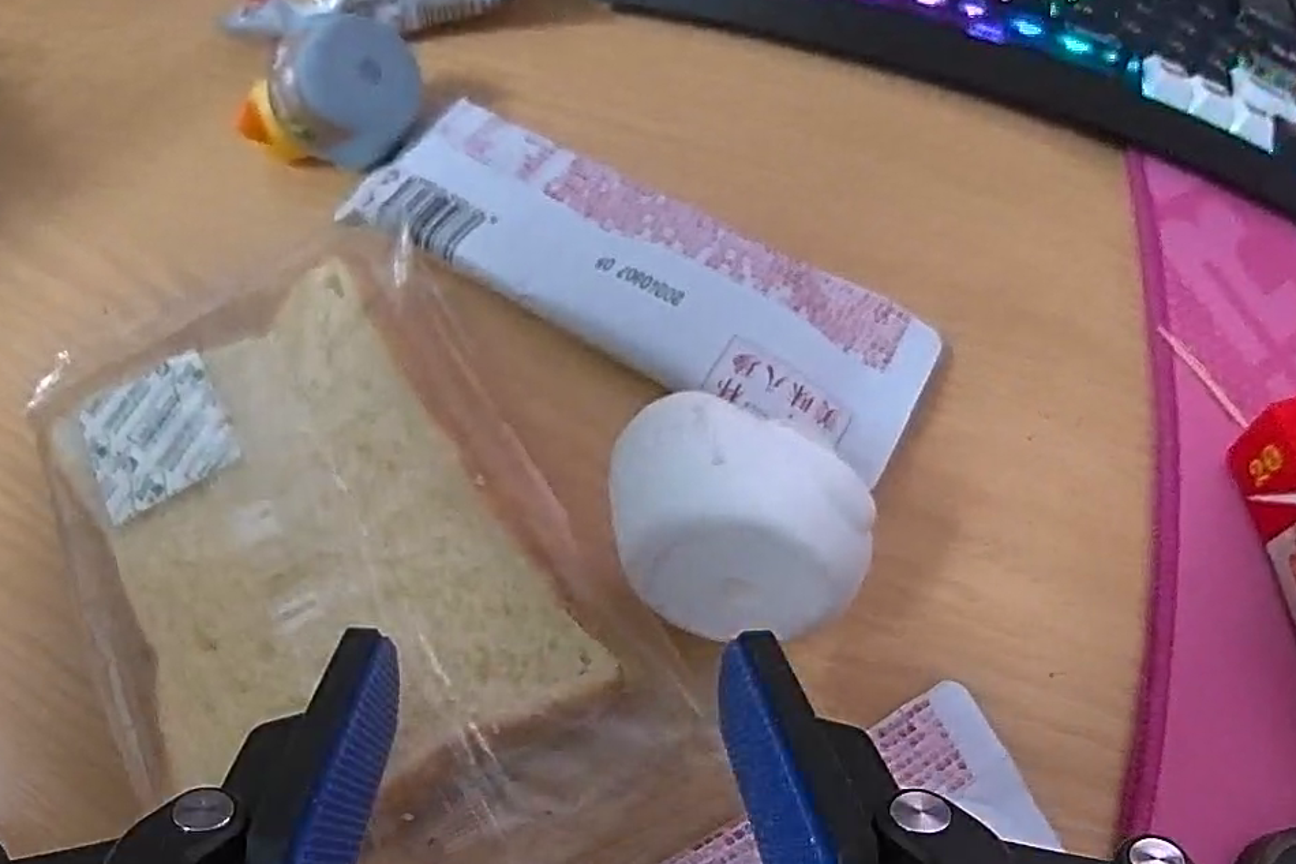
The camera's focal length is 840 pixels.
Moving at the same steady speed straight from the camera, which could the gripper reach first, the white roll at [738, 523] or the long white packet at [650, 270]?
=> the white roll
First claim: the white roll at [738, 523] is closer to the camera than the long white packet at [650, 270]. Second claim: the long white packet at [650, 270] is closer to the camera than the white roll at [738, 523]. Which should be accepted, the first claim or the second claim?
=> the first claim
If a box is put right beside the bagged bread slice at [336, 516] on its left-hand side in the picture, is it horizontally closer to the white roll at [738, 523] than the bagged bread slice at [336, 516] is?
=> no
If this photo were mirrored horizontally, would the long white packet at [650, 270] appear to the left or right of the bagged bread slice at [336, 516]?
=> left
If this picture were rotated 90 degrees counterclockwise, which of the bagged bread slice at [336, 516] or the long white packet at [650, 270] would be further left?
=> the long white packet
